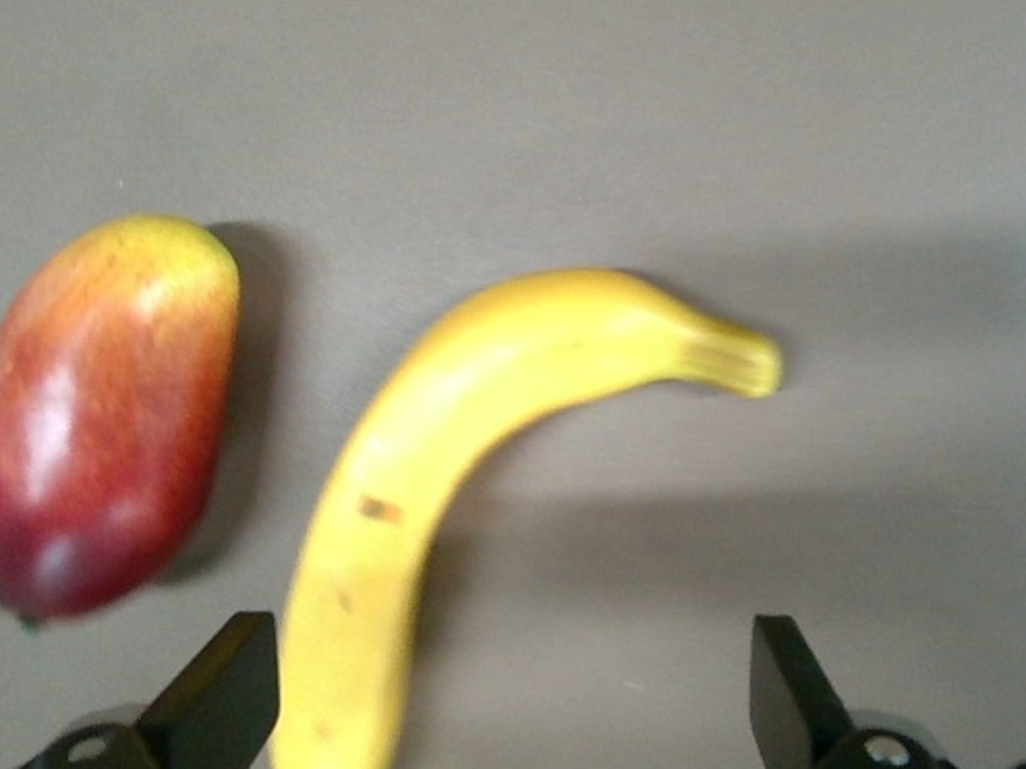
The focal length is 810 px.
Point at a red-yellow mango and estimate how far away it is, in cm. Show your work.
Position in the image: (92, 409)
Edges: (63, 619), (124, 217)
Apparent size = sqrt((124 - 63)^2 + (619 - 217)^2) = 407 px
Physical size ≈ 11.1 cm
Depth = focal length * physical size / apparent size = 810 * 11.1 / 407 = 22.1 cm
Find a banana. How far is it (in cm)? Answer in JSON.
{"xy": [454, 471], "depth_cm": 21.2}
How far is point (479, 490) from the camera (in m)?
0.244
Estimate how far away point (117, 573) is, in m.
0.217
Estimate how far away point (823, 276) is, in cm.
22.6
